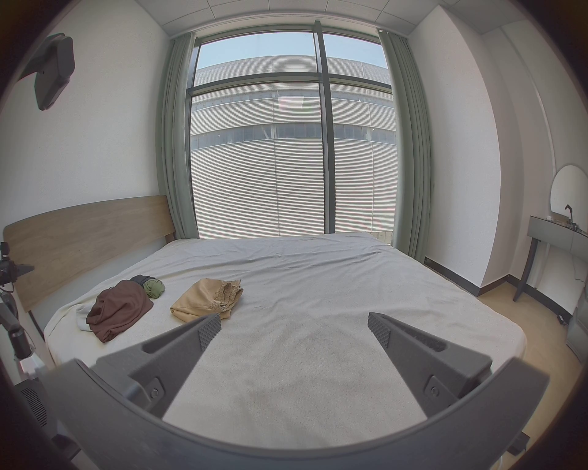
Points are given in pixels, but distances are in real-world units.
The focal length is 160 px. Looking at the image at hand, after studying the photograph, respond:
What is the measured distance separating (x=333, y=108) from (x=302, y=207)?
3.497 ft

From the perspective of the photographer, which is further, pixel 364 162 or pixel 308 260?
pixel 364 162

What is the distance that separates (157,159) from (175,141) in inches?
11.54

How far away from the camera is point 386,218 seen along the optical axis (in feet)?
5.022

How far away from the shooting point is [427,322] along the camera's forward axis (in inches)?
14.50

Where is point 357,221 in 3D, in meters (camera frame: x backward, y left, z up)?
(-1.543, -0.653, 0.141)

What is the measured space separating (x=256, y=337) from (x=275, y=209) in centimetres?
130.4

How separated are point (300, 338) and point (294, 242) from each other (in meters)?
0.911

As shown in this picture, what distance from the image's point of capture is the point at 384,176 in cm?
143.2

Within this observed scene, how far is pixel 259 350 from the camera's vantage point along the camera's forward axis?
1.183ft

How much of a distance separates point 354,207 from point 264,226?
924mm

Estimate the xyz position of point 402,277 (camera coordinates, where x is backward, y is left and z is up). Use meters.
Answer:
(-0.653, -0.521, -0.202)

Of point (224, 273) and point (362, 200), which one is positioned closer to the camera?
point (224, 273)

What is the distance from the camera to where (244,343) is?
381 mm

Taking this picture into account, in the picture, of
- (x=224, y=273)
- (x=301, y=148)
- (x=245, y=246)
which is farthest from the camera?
(x=301, y=148)

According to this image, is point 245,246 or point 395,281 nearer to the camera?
point 395,281

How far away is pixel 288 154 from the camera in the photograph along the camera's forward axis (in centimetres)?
146.3

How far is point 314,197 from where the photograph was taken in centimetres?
157.7

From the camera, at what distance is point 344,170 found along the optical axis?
1.427 metres

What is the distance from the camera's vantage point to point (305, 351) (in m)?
0.352

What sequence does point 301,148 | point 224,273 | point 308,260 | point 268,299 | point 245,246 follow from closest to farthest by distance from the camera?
point 268,299
point 224,273
point 308,260
point 245,246
point 301,148

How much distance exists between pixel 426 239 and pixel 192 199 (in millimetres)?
2517

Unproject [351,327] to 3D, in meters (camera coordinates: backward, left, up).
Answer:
(-0.414, -0.172, -0.273)
